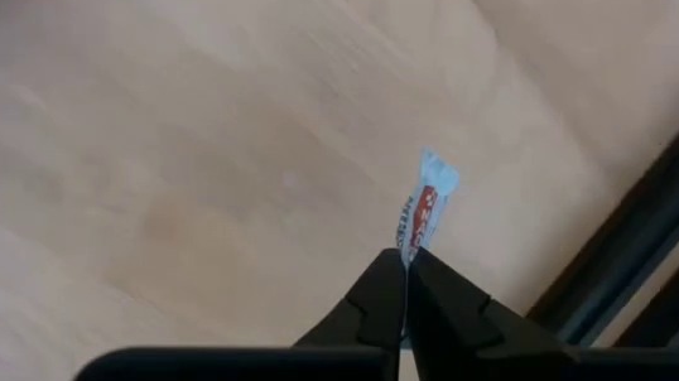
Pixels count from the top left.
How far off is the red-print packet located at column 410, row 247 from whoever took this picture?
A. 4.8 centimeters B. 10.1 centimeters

B. 10.1 centimeters

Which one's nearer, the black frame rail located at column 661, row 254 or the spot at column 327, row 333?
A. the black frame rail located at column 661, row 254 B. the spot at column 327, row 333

B. the spot at column 327, row 333

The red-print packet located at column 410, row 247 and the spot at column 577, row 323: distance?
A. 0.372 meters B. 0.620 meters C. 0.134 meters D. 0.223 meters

C. 0.134 meters

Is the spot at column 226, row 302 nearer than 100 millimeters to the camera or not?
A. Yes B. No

B. No

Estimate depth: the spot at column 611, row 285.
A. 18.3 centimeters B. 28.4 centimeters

A. 18.3 centimeters

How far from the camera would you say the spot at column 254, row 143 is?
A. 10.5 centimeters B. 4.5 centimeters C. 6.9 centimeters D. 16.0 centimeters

D. 16.0 centimeters

